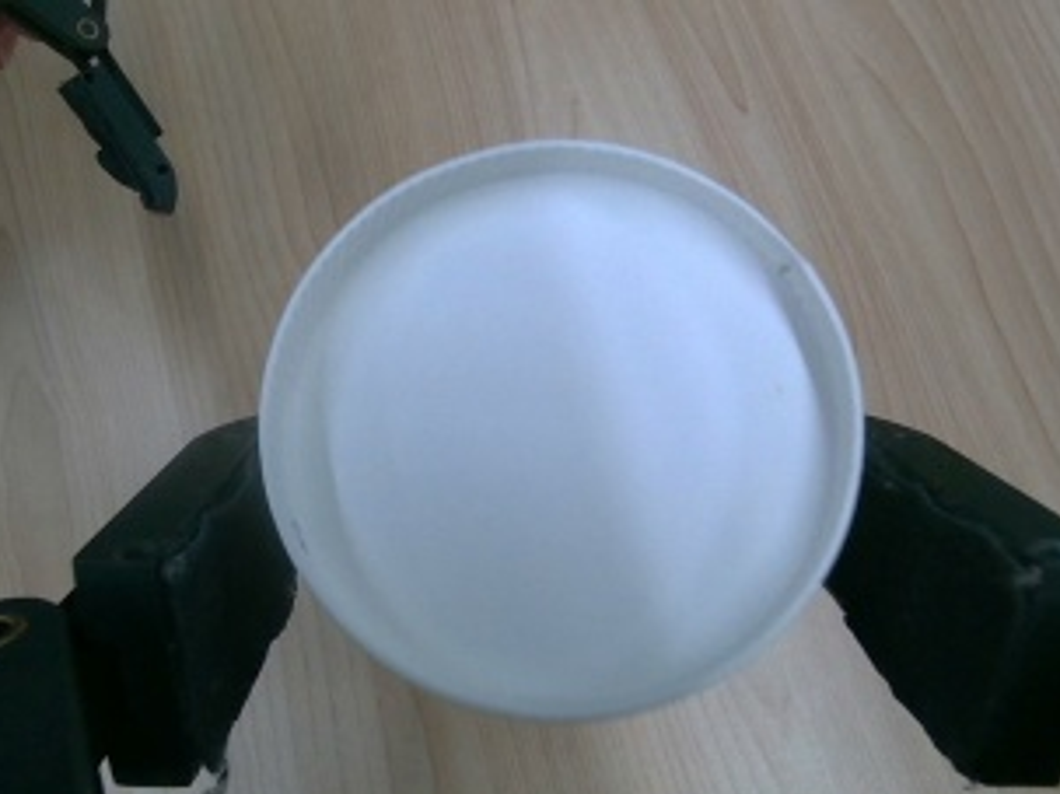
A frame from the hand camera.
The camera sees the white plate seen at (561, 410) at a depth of 7.9 cm.
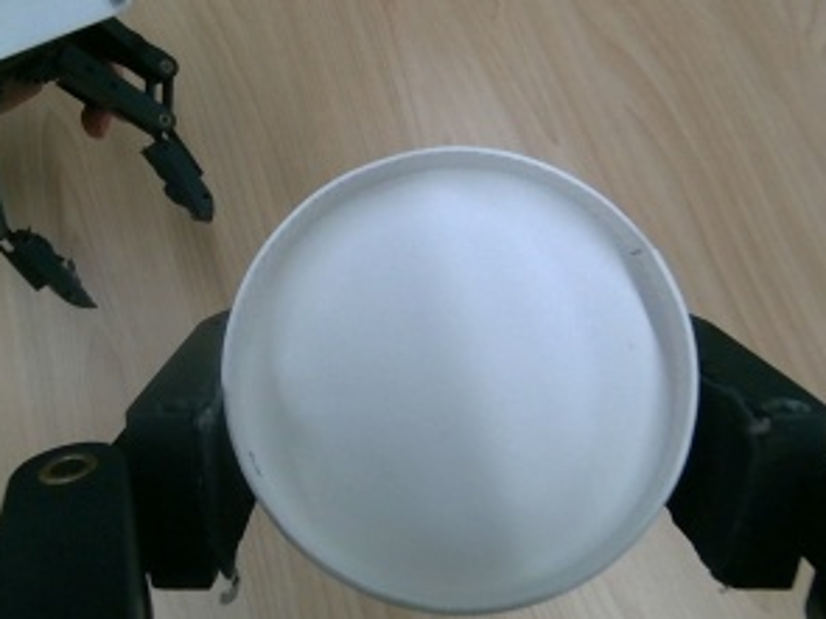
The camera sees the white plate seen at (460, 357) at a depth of 7.9 cm.
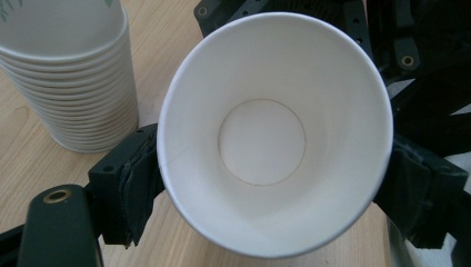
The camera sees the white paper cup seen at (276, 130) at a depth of 11.7 cm.
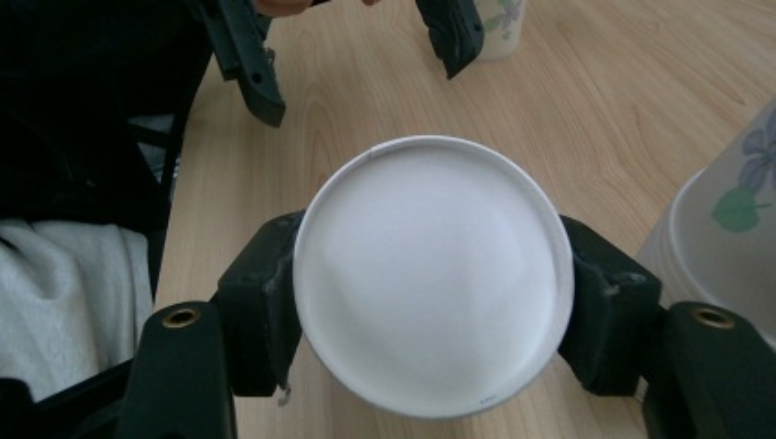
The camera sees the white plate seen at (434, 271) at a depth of 7.7 cm.
